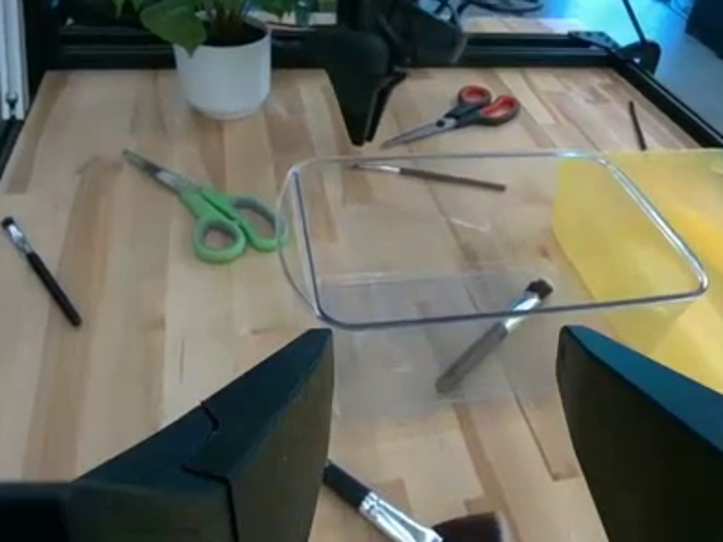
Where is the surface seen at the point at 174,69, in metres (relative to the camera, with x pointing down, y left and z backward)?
(-0.236, 0.217, -0.710)

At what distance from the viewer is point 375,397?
1.275ft

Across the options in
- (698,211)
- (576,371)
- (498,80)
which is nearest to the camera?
(576,371)

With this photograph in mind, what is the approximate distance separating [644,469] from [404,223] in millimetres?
457

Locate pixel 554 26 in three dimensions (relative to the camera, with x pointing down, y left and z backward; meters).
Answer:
(-0.378, -0.298, -0.902)

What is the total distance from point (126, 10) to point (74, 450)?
0.359 m

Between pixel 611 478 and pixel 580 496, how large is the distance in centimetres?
29.5

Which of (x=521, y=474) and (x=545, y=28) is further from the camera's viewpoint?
(x=545, y=28)

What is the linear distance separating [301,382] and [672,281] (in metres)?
0.359

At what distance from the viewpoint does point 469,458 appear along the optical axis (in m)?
0.361

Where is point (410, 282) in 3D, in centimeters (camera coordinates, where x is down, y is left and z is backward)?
(0.9, -3.9, -47.1)

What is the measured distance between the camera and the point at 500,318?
0.311 metres

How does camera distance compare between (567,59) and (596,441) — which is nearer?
(596,441)

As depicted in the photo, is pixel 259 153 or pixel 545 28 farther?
pixel 545 28

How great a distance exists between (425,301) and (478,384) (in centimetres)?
8.3

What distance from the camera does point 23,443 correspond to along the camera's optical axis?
0.353 meters

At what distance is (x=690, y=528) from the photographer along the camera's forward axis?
6.6 cm

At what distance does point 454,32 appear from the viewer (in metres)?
0.511

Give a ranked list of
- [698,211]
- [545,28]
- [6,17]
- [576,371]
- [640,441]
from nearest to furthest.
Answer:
1. [640,441]
2. [576,371]
3. [698,211]
4. [6,17]
5. [545,28]

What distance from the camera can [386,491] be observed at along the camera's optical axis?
34.4cm

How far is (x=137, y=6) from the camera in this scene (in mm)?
494

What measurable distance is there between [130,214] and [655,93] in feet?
2.128

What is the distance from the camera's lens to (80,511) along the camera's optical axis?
0.038 meters
